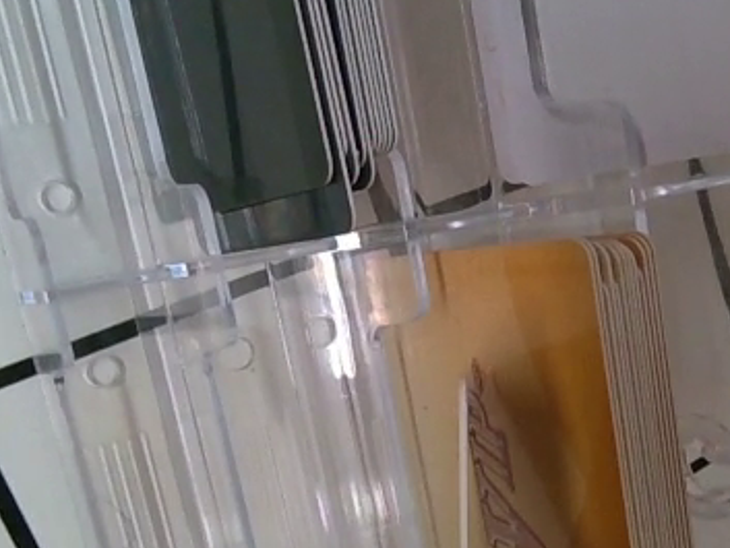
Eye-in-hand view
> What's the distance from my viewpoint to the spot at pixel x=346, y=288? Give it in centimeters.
19.2 cm
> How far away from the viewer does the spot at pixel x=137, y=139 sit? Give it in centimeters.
17.9 cm
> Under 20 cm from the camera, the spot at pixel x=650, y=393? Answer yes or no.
yes
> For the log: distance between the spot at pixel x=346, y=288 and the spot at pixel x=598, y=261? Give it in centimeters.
9.7 cm
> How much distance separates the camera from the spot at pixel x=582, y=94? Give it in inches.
4.6 in
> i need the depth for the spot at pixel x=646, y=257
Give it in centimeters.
10.4 cm
